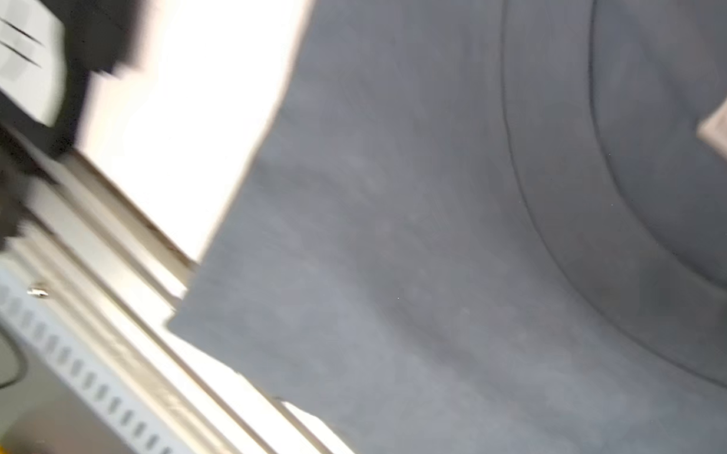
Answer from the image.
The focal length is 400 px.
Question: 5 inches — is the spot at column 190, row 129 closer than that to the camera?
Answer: No.

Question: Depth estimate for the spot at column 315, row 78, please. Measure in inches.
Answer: Roughly 5.8 inches.

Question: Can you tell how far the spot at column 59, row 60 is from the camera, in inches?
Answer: Roughly 7.2 inches.

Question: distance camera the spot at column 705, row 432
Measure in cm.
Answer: Roughly 13.1 centimetres.

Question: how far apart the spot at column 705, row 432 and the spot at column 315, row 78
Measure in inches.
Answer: Roughly 7.2 inches.

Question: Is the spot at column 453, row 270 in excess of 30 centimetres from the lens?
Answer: No.

